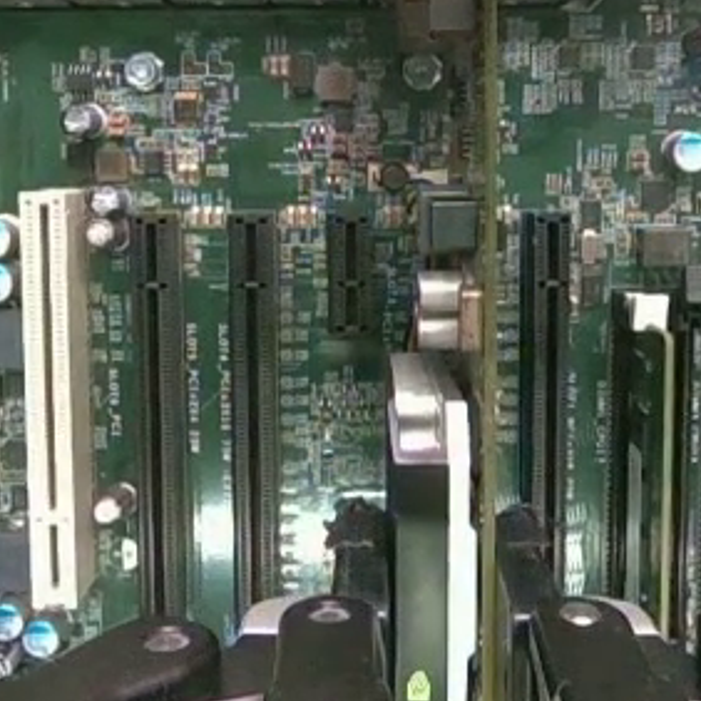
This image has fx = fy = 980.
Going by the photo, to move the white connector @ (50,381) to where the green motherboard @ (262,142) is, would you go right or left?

Right.

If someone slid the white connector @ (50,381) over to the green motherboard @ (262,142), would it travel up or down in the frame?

Up.

